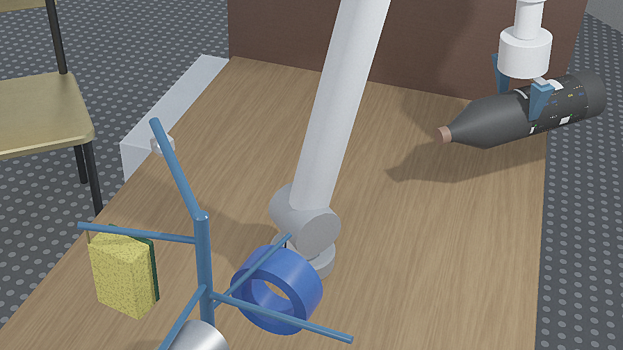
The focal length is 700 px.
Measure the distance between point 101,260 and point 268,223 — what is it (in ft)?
1.68

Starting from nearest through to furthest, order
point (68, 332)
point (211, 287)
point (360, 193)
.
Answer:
1. point (211, 287)
2. point (68, 332)
3. point (360, 193)

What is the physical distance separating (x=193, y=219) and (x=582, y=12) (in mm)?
1021

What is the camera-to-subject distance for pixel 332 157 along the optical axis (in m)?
1.01

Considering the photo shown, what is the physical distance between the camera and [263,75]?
1642 millimetres

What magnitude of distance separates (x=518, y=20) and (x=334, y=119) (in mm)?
375

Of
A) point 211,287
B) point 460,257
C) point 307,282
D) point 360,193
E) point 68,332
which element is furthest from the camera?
point 360,193

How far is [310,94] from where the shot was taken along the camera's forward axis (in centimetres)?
158.4

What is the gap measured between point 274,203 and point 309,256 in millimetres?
102

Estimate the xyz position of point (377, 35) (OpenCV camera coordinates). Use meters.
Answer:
(0.088, -0.185, 0.928)

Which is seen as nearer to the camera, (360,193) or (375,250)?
(375,250)

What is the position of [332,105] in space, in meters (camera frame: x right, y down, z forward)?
(0.028, -0.095, 0.968)

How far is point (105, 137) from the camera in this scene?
9.318 feet

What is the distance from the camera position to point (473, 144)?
1.21 metres

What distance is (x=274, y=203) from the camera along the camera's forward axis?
1093mm

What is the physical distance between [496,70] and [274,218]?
48.3 centimetres

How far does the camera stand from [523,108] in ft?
3.93

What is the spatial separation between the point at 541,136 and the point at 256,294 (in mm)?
829

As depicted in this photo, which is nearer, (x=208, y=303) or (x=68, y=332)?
(x=208, y=303)

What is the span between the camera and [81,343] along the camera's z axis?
39.57 inches

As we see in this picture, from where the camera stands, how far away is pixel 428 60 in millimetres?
1567

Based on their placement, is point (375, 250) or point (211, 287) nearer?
point (211, 287)

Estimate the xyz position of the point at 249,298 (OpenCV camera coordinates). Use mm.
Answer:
(-80, 162, 915)
